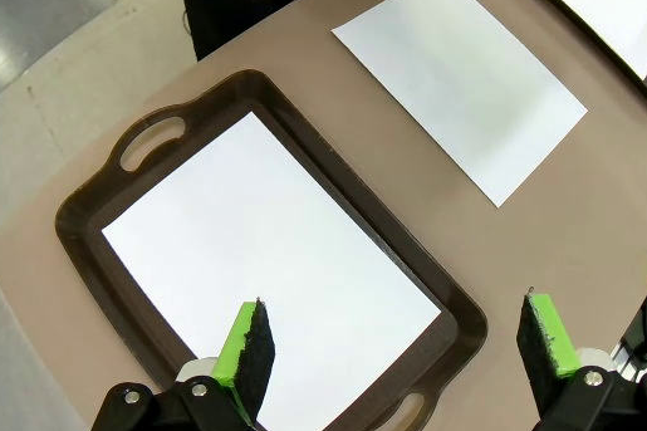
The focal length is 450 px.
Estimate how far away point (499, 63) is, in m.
0.583
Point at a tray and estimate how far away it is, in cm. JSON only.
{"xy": [425, 368], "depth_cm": 42.8}
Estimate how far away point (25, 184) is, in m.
1.211
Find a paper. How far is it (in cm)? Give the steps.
Position in the image: (466, 79)
Endpoints: (385, 1), (543, 158)
Size in pixels = sqrt((543 - 385)**2 + (158 - 1)**2) = 223 px
Real size ~ 29.1 cm
Depth = focal length * real size / size in pixels = 450 * 29.1 / 223 = 58.7 cm
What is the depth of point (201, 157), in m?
0.458
